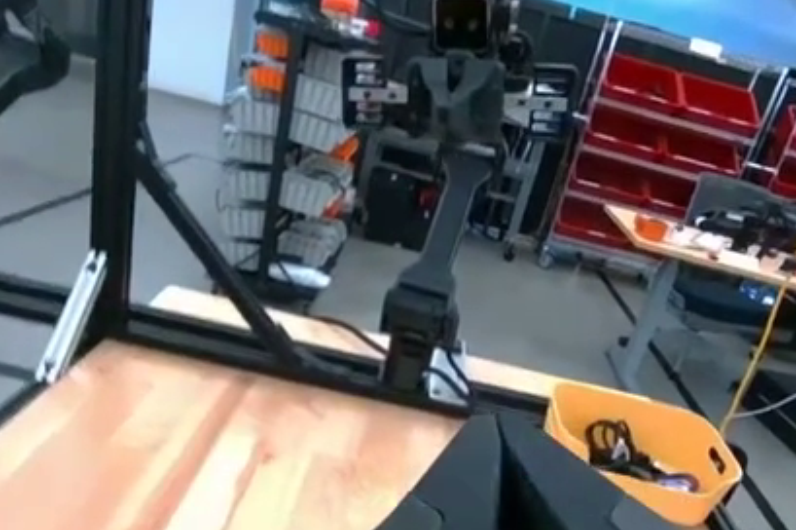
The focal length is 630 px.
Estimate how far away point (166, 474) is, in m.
0.56
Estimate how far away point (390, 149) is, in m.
3.85
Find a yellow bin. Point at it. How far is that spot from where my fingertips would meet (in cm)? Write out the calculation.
Where the fingertips would meet: at (491, 436), depth ~ 10.9 cm
Yellow bin: at (676, 435), depth ~ 74.3 cm
Forward = object depth - fingertip depth = 74.3 - 10.9 = 63.4 cm
Right of the fingertips ~ 28.1 cm
Down from the fingertips ~ 10.7 cm
Total distance = sqrt(forward**2 + right**2 + down**2) = sqrt(63.4**2 + 28.1**2 + 10.7**2) = 70.2 cm
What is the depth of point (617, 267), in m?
4.64
